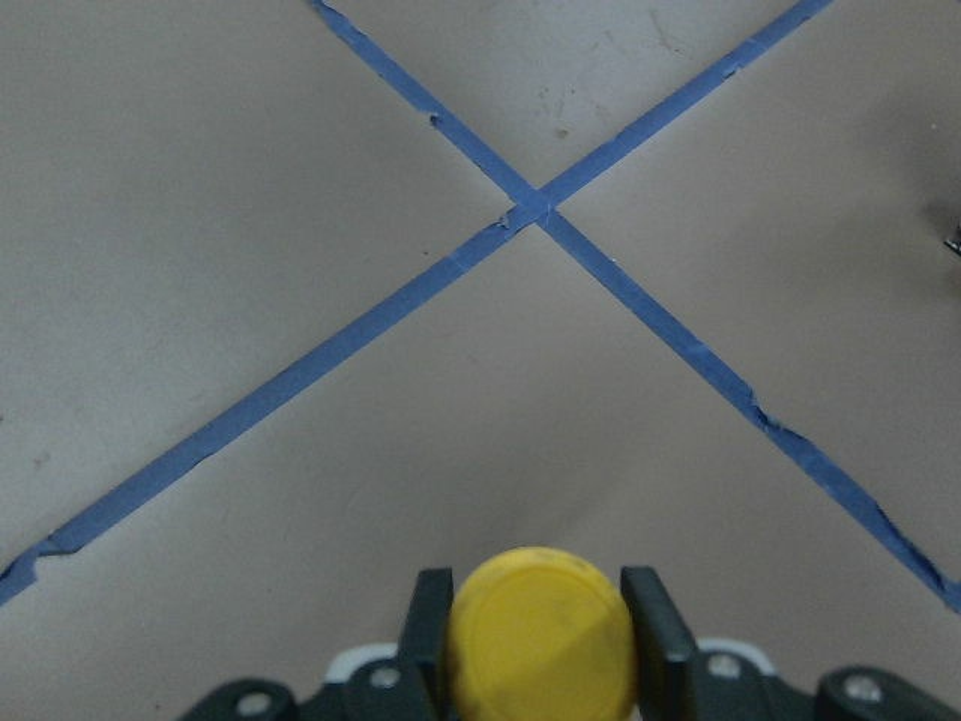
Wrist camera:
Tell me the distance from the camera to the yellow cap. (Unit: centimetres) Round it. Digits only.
13

